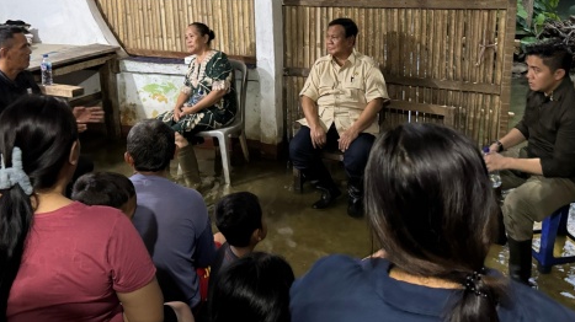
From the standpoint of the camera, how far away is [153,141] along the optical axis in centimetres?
273

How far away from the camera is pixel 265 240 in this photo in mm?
3927

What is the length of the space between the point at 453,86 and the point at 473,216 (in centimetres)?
355

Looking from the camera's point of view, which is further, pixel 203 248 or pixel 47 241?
pixel 203 248

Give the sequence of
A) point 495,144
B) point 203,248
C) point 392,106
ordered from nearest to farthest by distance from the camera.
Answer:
point 203,248, point 495,144, point 392,106

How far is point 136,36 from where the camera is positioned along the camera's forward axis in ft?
18.3

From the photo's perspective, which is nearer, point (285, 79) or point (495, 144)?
point (495, 144)

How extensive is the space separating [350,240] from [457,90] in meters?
1.44

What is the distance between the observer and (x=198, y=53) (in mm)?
4712

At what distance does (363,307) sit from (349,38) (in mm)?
3355

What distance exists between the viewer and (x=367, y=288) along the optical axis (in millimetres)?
1167

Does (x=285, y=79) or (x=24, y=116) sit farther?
(x=285, y=79)

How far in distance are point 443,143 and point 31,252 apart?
109 centimetres

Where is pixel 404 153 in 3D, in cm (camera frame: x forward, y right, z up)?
(111, 21, 1)

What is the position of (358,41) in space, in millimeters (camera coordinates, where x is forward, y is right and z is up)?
(4729, 558, 939)

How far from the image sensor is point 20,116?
1.59 m

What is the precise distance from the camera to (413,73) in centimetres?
461

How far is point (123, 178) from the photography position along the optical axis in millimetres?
2315

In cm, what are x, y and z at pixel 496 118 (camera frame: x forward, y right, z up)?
(441, 151, 31)

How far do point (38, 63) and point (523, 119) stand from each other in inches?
145

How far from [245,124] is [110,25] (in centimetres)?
169

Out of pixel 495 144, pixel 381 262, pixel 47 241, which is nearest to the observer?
pixel 381 262

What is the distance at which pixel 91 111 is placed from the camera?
3.56 meters
